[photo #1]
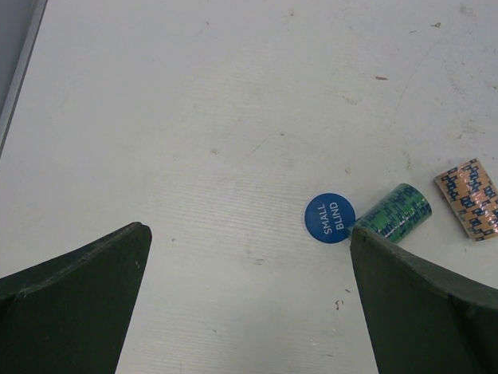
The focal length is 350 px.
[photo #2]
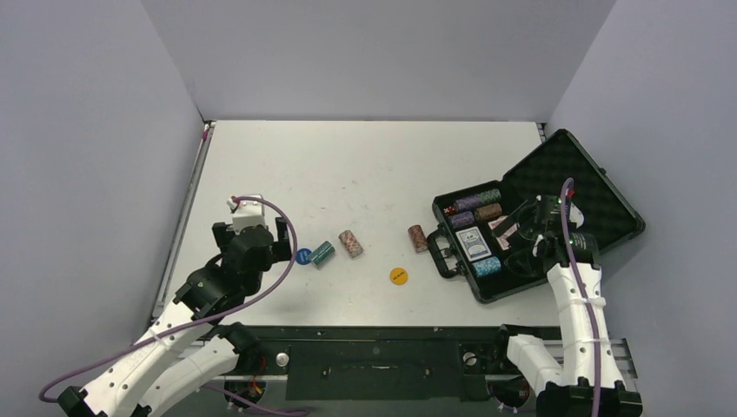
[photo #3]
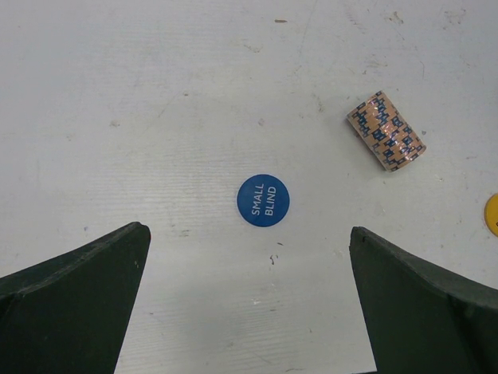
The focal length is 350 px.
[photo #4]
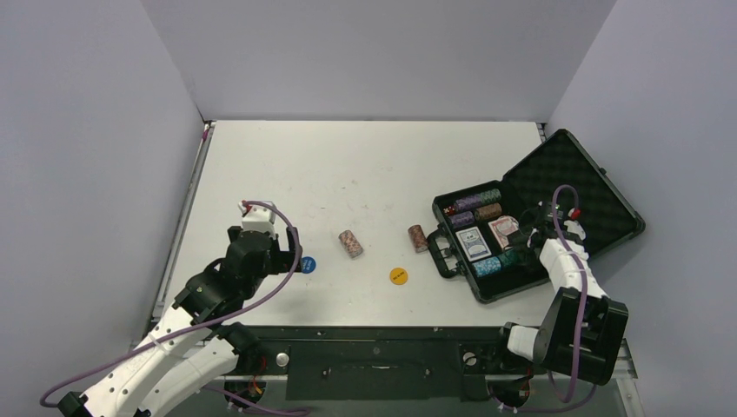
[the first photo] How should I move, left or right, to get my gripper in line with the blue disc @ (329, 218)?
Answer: right
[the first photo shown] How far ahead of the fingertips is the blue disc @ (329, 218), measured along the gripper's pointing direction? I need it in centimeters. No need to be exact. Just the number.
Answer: 11
